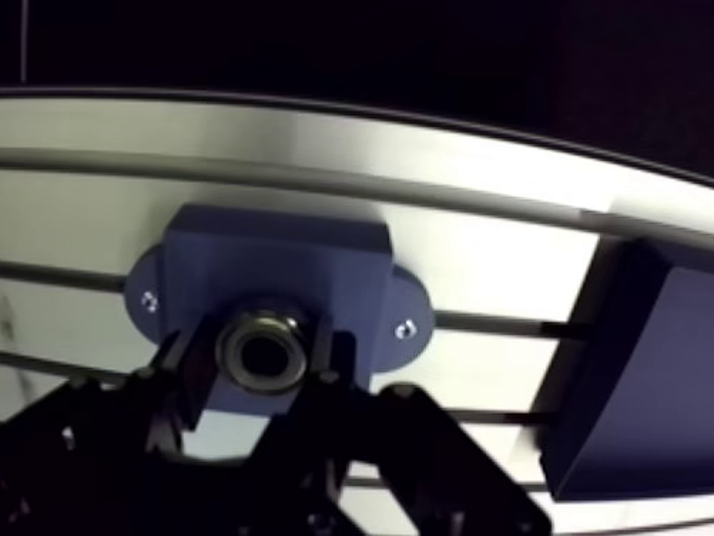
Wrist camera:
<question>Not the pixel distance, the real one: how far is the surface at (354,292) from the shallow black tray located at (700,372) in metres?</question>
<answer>Around 0.179 metres</answer>
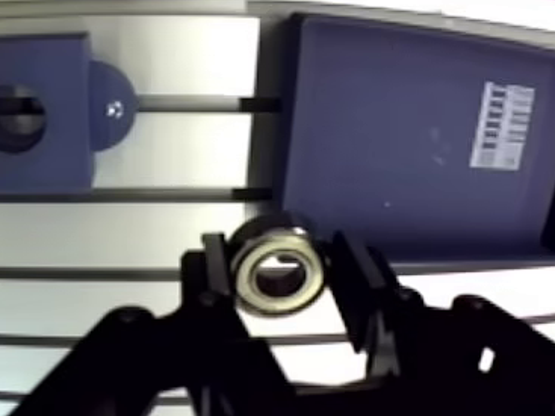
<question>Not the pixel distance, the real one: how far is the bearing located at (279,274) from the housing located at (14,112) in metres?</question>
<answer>Around 0.169 metres</answer>
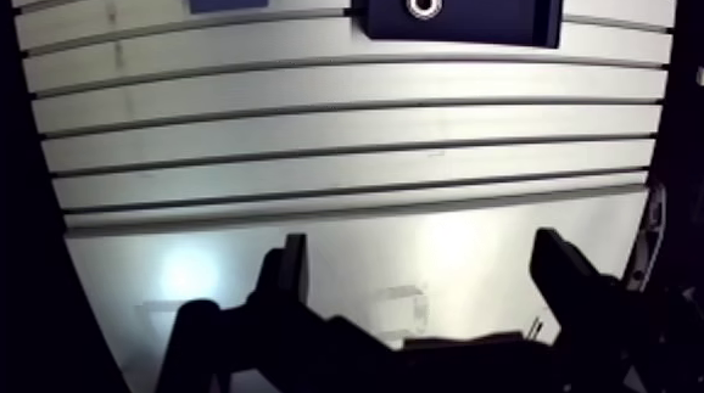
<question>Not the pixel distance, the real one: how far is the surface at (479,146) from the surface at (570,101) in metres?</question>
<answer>Around 0.133 metres</answer>
